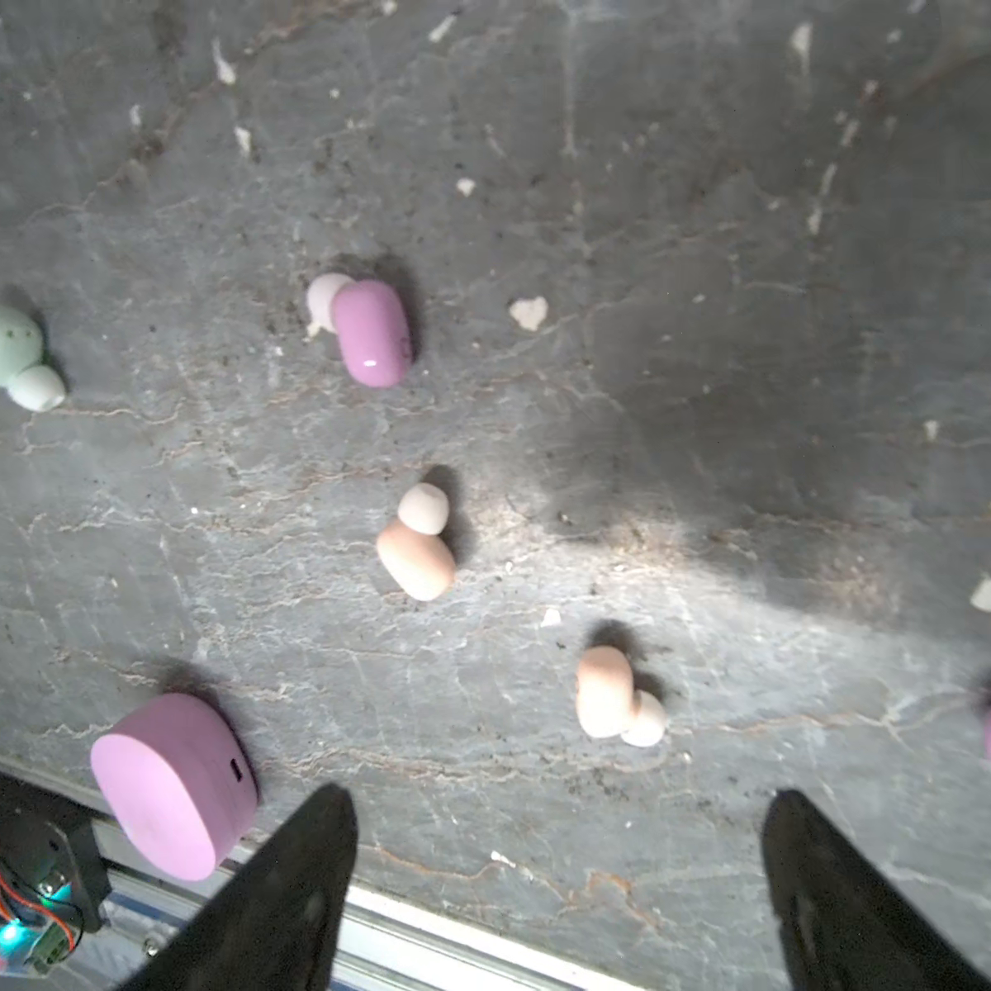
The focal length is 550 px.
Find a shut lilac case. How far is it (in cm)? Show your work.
Position in the image: (171, 785)
Opposite edges: (131, 714), (229, 851)
Size in the image = √((229 - 131)² + (851 - 714)²) = 168 px
Physical size ≈ 5.4 cm
Distance = focal length · physical size / size in the image = 550 · 5.4 / 168 = 17.7 cm
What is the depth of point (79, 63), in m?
0.131
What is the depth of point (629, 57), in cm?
10.2
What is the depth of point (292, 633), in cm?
17.4
